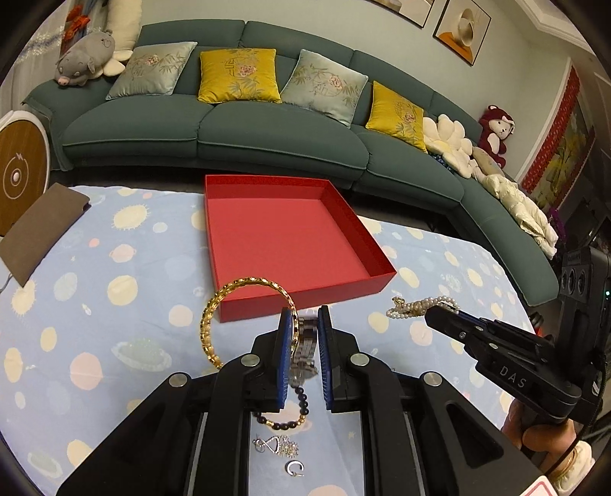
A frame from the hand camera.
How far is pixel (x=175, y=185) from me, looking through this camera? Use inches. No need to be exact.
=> 38 in or so.
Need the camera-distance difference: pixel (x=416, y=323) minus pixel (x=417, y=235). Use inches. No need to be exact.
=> That's about -7 in.
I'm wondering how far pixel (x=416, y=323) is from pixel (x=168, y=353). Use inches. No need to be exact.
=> Best guess: 13 in.
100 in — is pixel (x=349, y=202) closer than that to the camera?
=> Yes.
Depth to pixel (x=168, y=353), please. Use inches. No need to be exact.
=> It's 8 in away.
